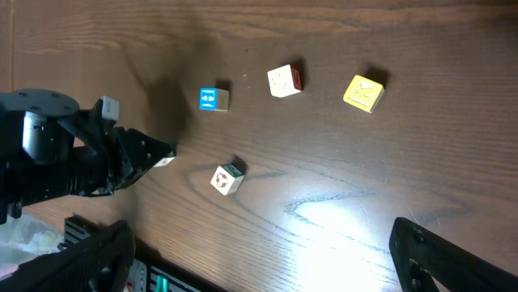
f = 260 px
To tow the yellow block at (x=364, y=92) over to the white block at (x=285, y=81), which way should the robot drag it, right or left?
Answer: Left.
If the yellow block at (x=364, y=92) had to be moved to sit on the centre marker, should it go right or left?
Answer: Left.
